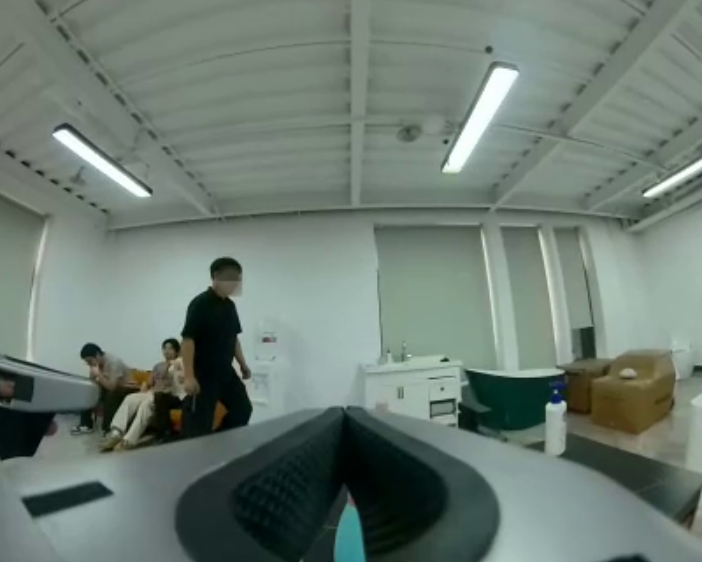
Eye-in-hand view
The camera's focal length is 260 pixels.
Depth to the surface at 288,309, please. (in m) Just the number.
3.09

How far away from the viewer does the surface at 341,136 sit in m? Just the number.
2.22

Depth reading at the surface at 292,366 in m? Just the number.
2.95

Could you estimate how far the surface at 274,227 is from the camera in m? Just the number.
3.31

please estimate depth for the surface at 427,283
(in m) Just the number.
3.23

